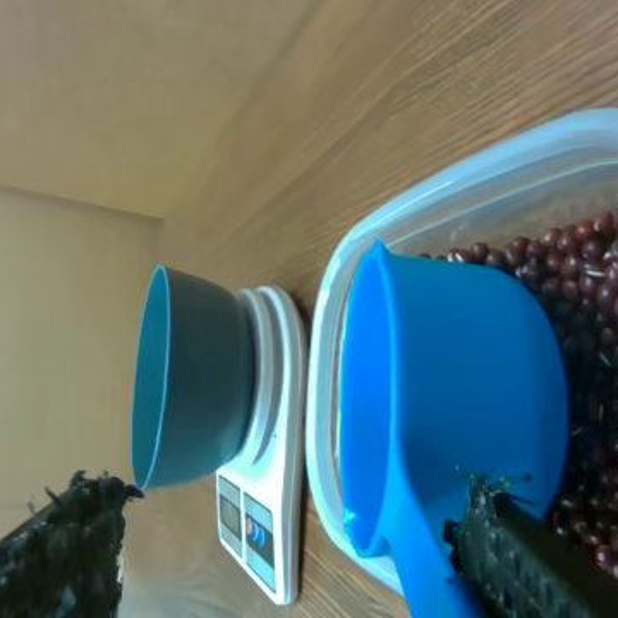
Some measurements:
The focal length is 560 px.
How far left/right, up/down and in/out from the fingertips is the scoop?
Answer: Right 3.2 cm, then up 0.1 cm, then forward 3.4 cm.
